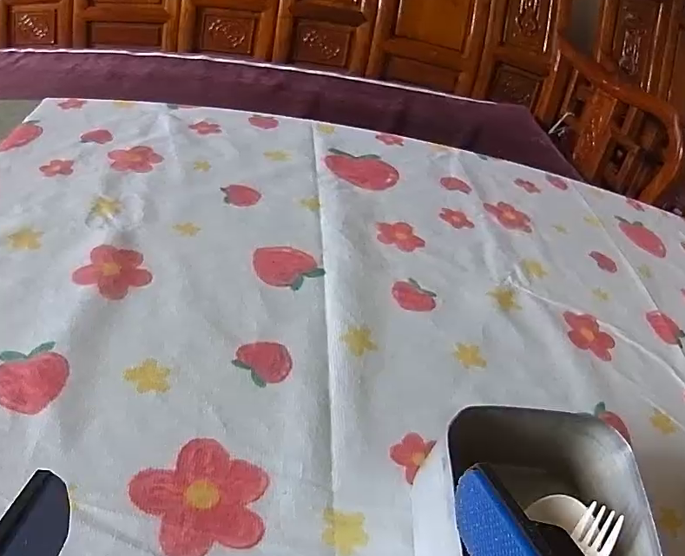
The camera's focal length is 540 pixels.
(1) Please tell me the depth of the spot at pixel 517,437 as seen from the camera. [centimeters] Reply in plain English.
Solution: I'd estimate 27.3 cm.
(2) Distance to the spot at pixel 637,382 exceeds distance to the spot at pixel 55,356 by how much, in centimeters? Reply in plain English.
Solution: Something like 10.9 cm.
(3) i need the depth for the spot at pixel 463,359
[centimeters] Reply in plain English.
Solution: Depth: 36.2 cm.
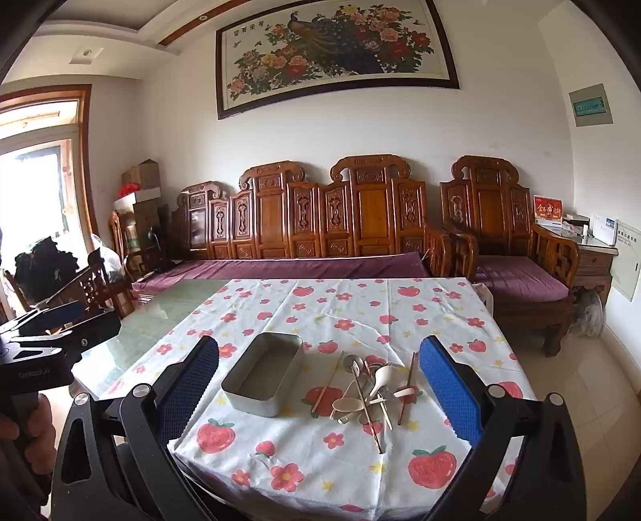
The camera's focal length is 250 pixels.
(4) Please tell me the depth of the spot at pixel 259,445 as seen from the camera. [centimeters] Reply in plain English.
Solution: I'd estimate 33.9 cm.
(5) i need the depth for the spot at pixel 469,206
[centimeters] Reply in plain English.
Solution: Depth: 132.2 cm.
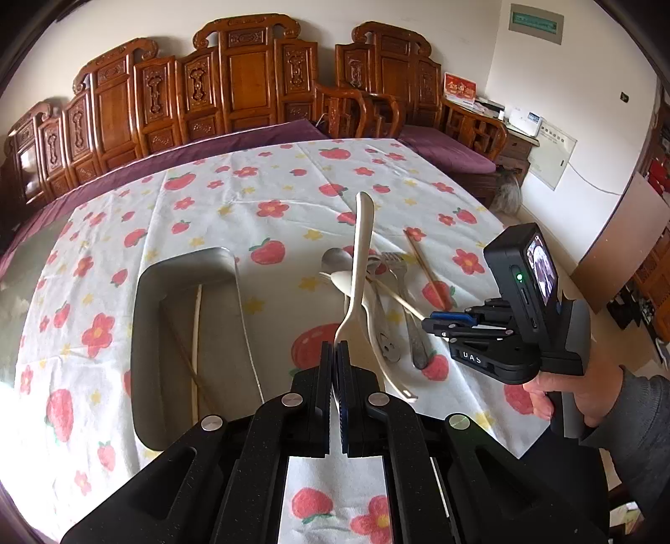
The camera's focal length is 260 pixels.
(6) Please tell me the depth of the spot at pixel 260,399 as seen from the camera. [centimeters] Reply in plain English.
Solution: I'd estimate 22.1 cm.
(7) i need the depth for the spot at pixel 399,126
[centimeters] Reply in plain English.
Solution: Depth: 75.2 cm.
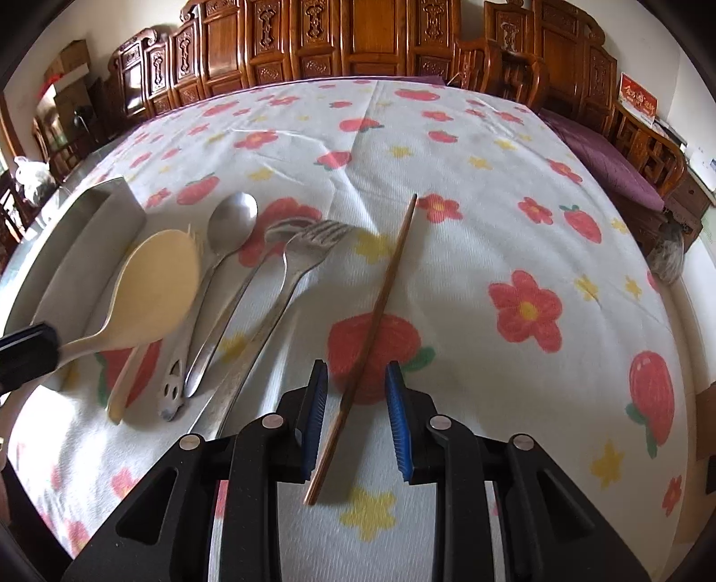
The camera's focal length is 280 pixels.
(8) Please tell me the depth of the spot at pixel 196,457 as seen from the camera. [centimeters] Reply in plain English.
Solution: I'd estimate 5.7 cm.
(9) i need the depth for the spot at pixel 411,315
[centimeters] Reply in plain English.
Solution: Depth: 14.5 cm.
